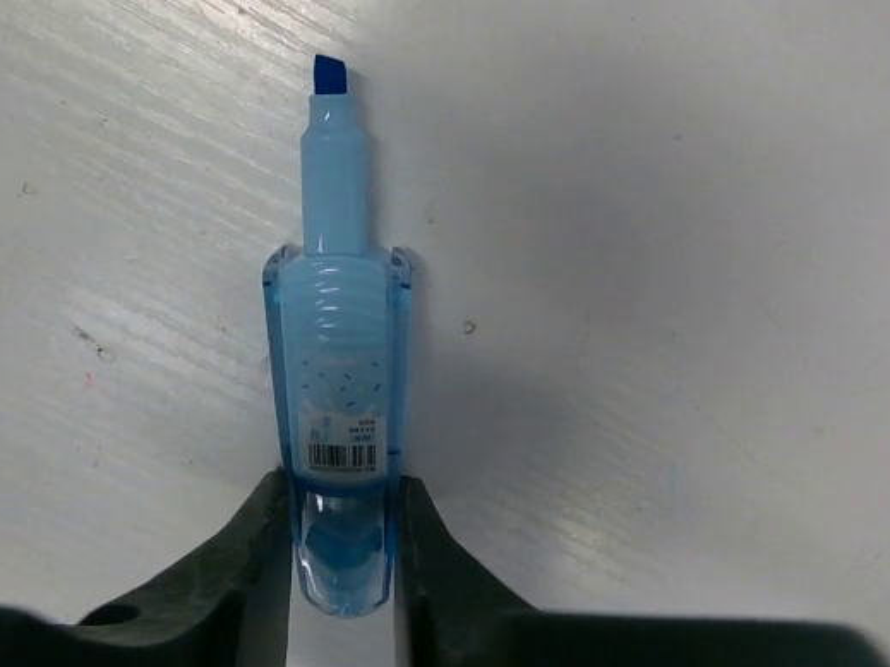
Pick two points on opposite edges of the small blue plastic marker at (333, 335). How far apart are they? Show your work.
Actual span: about 10.6 cm
Edges: (321, 610), (346, 72)
Span in pixels = sqrt((346 - 321)^2 + (610 - 72)^2) = 539 px
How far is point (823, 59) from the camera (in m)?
0.111
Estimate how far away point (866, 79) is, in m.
0.112
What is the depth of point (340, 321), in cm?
11.7
